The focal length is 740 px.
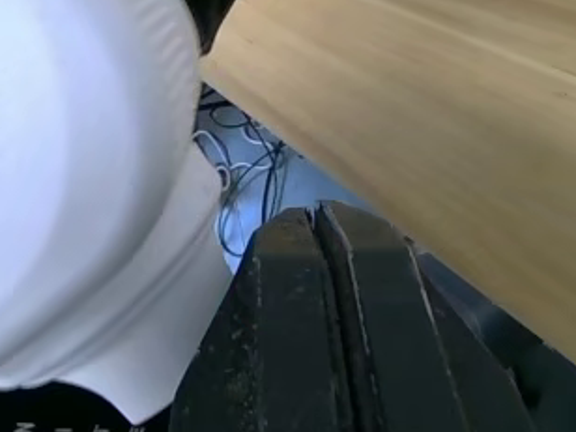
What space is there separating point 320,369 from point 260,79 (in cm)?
40.2

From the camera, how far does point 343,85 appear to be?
1.296 ft

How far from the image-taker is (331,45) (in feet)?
1.336

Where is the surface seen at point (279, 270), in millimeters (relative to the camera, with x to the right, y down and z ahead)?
(-1, 5, 74)

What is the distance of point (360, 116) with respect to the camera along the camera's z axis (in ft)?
1.257

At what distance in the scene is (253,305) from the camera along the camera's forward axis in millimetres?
70

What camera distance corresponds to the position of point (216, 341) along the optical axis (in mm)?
68

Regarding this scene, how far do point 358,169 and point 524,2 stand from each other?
0.380 ft

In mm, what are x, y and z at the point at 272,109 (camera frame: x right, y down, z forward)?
(-10, -65, 441)

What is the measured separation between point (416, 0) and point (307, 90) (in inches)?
3.34

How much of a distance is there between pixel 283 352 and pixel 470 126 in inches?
11.05

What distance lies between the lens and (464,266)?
1.060ft

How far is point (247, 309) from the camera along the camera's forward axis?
70 millimetres

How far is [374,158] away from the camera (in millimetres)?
371

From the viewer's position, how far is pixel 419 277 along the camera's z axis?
74mm

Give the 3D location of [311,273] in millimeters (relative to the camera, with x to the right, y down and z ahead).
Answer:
(2, 6, 74)
